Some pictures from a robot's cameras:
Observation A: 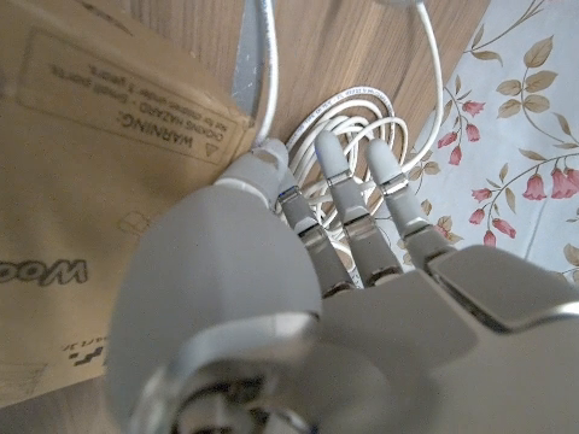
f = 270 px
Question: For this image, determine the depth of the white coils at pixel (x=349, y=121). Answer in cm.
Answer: The white coils at pixel (x=349, y=121) sits about 23.4 cm away.

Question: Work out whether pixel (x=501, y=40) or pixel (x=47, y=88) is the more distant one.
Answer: Pixel (x=501, y=40) is the more distant one.

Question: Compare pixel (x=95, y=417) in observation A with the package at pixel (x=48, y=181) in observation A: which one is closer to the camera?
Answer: The package at pixel (x=48, y=181) in observation A is closest.

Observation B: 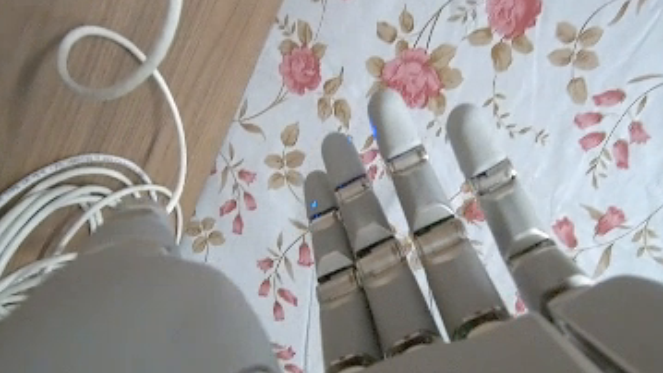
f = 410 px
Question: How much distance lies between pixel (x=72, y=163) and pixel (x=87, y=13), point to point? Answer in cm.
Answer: Approximately 9.7 cm.

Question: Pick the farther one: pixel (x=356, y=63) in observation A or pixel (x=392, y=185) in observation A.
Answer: It would be pixel (x=356, y=63) in observation A.

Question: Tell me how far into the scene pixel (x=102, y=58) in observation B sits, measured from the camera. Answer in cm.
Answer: Estimated at 31.3 cm.

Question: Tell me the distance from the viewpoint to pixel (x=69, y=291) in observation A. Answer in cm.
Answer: About 11.4 cm.

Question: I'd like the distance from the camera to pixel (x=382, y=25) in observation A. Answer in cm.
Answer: Roughly 21.3 cm.

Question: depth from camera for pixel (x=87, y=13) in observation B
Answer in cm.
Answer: Depth: 29.2 cm.

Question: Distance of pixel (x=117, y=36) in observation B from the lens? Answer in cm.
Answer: Somewhere near 31.4 cm.

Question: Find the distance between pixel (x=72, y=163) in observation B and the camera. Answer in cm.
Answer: Pixel (x=72, y=163) in observation B sits about 32.1 cm away.

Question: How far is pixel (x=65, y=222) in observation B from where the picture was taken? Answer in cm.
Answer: It's about 33.7 cm away.

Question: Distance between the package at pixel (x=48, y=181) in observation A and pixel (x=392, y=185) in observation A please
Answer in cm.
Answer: About 13.5 cm apart.

